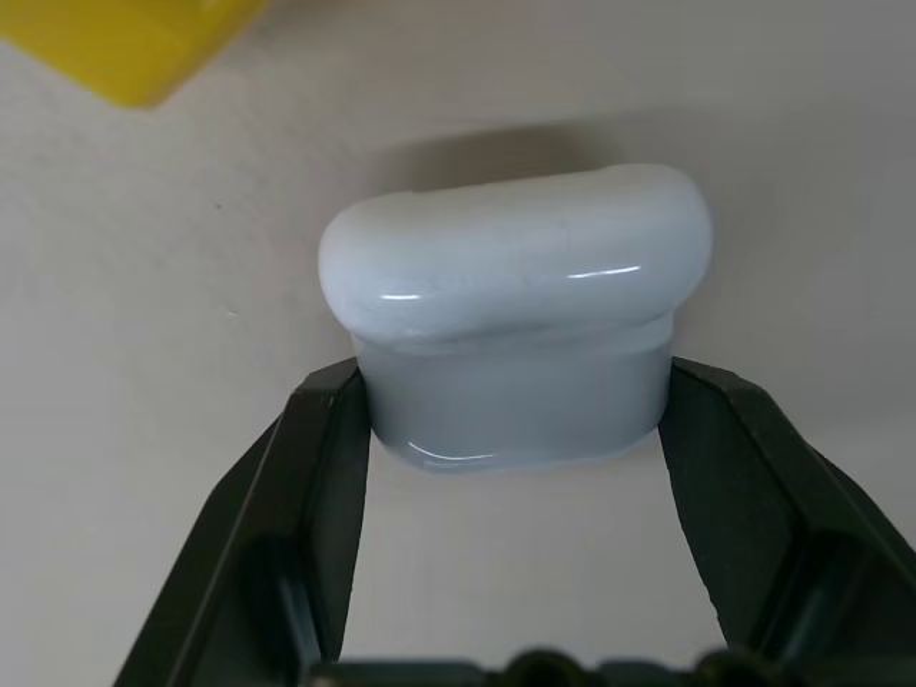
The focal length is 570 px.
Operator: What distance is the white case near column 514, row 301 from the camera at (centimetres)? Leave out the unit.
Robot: 7
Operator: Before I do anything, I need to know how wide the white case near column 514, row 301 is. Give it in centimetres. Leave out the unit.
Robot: 5
